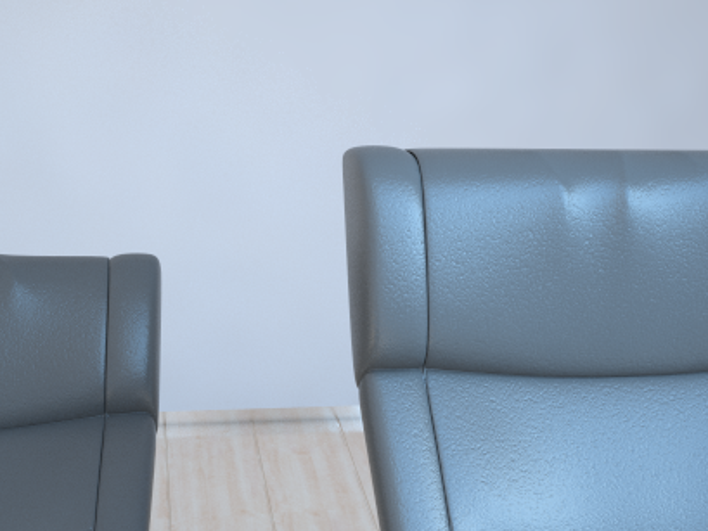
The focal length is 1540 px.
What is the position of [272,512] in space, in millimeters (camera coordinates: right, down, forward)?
(-201, 624, 3950)

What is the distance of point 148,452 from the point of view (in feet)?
8.17

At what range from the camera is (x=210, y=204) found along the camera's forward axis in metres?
4.38

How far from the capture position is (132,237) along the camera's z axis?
437 centimetres

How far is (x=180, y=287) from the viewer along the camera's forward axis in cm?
443

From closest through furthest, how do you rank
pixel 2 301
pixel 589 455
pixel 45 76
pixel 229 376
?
pixel 589 455, pixel 2 301, pixel 45 76, pixel 229 376

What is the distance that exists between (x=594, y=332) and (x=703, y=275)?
169mm

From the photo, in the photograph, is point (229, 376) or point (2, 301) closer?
point (2, 301)

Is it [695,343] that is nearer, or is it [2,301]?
[695,343]

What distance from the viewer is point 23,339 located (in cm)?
254

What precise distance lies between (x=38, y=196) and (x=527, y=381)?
2.53 m

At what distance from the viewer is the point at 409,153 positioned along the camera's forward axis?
6.81ft

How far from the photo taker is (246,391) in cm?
454

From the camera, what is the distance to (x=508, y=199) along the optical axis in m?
2.01

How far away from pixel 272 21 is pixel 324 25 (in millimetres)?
144

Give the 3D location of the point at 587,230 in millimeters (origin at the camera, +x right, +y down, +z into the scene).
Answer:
(310, -46, 2019)

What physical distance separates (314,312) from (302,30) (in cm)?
82

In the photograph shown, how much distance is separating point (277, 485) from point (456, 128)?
3.71ft

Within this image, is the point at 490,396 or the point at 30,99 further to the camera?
the point at 30,99

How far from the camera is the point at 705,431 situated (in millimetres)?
2043

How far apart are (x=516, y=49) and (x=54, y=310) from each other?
7.11 feet

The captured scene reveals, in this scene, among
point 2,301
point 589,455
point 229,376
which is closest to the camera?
point 589,455

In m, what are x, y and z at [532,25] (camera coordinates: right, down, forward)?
(0.51, -0.69, 4.37)
